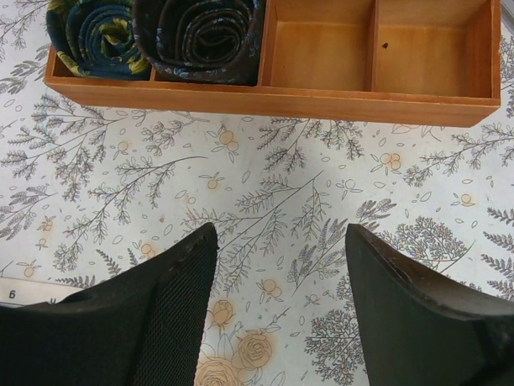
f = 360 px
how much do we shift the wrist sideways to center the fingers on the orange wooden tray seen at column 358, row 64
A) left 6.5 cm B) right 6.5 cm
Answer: B
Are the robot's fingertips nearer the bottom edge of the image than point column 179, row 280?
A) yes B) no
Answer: B
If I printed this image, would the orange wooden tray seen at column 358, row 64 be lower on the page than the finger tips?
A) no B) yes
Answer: A
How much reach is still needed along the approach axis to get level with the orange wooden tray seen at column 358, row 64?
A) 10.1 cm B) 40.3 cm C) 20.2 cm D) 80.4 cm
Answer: C
